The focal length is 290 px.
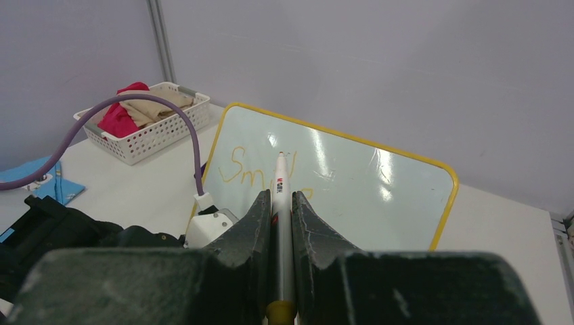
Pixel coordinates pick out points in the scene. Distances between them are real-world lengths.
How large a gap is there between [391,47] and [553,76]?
29.8cm

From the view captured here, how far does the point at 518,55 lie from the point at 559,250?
1.259ft

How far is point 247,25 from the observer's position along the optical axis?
2.611 ft

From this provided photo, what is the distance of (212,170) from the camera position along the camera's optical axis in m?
0.48

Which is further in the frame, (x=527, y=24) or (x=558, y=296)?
(x=527, y=24)

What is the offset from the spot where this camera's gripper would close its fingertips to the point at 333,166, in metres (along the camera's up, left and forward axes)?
(0.013, -0.064, 0.236)

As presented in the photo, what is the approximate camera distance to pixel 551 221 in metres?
0.62

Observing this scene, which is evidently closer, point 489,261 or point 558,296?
point 489,261

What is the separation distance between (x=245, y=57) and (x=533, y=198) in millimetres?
806

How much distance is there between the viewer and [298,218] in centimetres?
10.5

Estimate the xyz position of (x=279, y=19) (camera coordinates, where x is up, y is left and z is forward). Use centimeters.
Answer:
(36.6, 1.6, 74.3)

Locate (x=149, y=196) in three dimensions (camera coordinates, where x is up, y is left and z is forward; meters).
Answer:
(-0.072, 0.295, 0.633)

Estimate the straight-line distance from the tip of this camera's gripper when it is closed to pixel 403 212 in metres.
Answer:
0.24

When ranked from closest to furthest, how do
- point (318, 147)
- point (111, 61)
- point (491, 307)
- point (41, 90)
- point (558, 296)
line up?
point (491, 307) < point (318, 147) < point (558, 296) < point (41, 90) < point (111, 61)

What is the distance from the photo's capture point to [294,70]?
0.80 meters

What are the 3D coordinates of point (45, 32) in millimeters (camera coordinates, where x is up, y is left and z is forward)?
(312, 571, 688)

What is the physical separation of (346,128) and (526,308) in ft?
2.61

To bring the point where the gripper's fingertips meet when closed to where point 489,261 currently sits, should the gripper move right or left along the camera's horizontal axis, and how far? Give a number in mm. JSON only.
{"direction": "right", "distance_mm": 25}

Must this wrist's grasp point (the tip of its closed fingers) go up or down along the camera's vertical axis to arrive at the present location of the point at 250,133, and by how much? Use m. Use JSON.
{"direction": "up", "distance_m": 0.063}

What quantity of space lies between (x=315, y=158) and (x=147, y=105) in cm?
54.5

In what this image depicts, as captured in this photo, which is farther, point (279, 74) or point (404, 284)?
point (279, 74)

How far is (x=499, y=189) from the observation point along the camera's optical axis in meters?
0.69

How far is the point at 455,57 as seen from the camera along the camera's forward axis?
0.60 metres

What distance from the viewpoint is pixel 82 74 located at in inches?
31.17

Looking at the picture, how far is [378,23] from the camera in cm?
63.6

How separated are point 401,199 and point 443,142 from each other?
0.43 m

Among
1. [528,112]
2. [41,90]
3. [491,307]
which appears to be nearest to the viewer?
[491,307]
